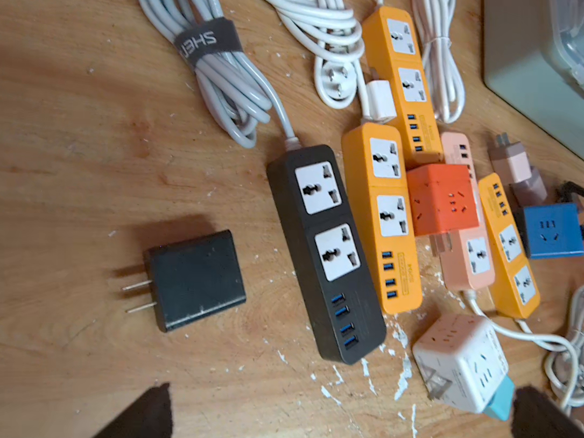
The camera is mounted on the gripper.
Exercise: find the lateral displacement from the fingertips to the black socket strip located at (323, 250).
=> Left 0.009 meters.
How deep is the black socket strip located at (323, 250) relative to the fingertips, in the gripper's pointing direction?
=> ~0.164 meters.
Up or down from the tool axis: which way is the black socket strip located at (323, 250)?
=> Down.
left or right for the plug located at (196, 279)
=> Left.
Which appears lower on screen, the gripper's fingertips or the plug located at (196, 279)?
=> The gripper's fingertips.
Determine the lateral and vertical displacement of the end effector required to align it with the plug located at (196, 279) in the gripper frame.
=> Left 0.086 meters and down 0.054 meters.
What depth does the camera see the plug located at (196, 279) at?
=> ~0.222 meters.
